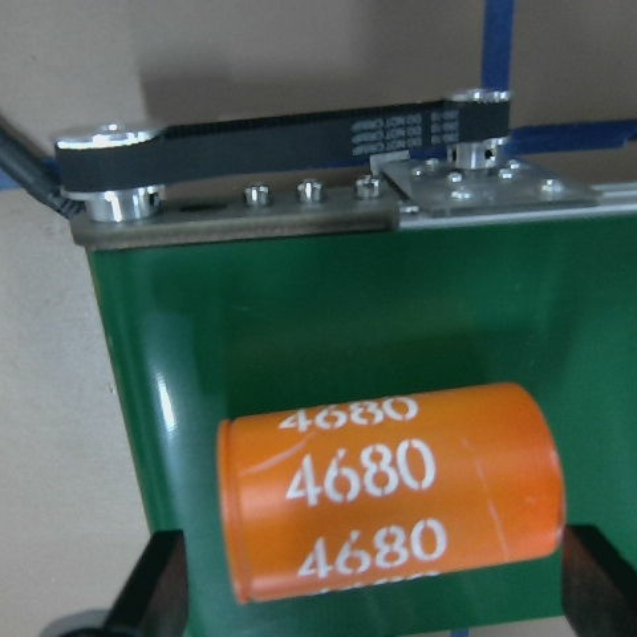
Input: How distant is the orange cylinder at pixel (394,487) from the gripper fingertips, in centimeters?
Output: The orange cylinder at pixel (394,487) is 2.1 centimeters away.
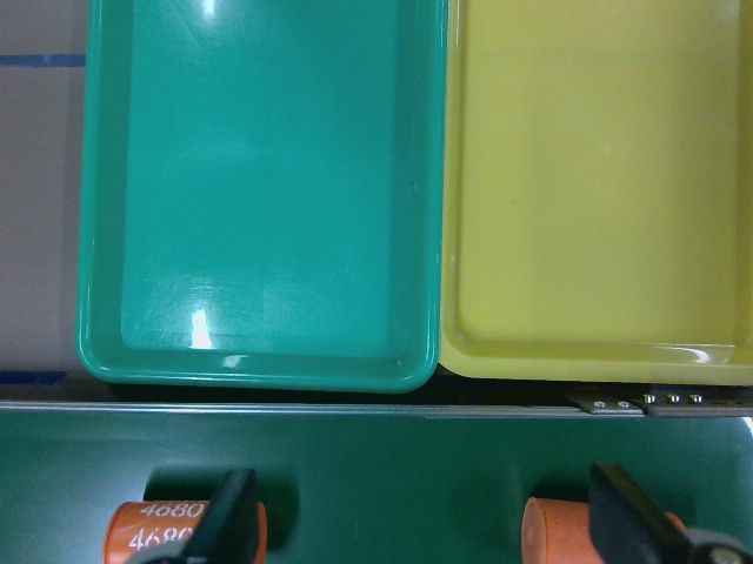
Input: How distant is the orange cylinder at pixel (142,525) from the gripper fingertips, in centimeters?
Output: The orange cylinder at pixel (142,525) is 21.3 centimeters away.
